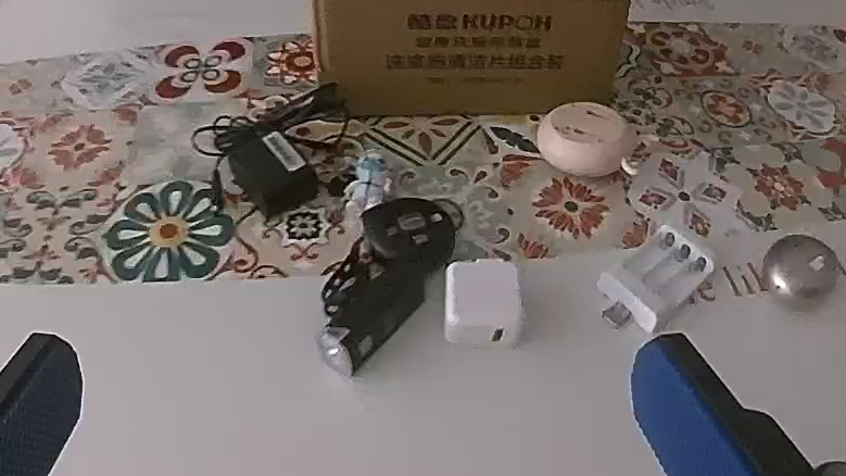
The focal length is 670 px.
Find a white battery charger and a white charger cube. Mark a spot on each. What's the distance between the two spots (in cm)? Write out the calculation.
White battery charger: at (658, 271), depth ≈ 38.9 cm
White charger cube: at (482, 303), depth ≈ 35.4 cm
Offset in the image plane ≈ 12.3 cm
Depth offset = 38.9 - 35.4 = 3.5 cm
Total distance = √(offset in the image plane² + depth offset²) = √(12.3² + 3.5²) = 12.8 cm
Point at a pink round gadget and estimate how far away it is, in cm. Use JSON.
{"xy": [580, 137], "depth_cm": 44.7}
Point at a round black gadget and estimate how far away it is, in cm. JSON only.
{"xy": [412, 227], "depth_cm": 40.2}
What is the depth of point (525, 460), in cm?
31.0
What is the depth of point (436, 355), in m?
0.362
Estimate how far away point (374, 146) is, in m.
0.502
